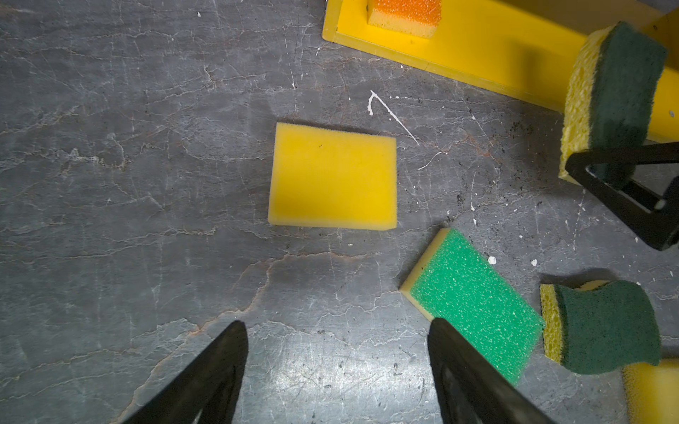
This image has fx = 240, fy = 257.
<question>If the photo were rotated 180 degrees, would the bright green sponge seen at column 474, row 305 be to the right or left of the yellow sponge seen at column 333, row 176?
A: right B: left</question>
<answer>B</answer>
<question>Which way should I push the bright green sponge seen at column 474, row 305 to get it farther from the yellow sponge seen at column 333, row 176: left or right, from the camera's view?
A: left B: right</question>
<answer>B</answer>
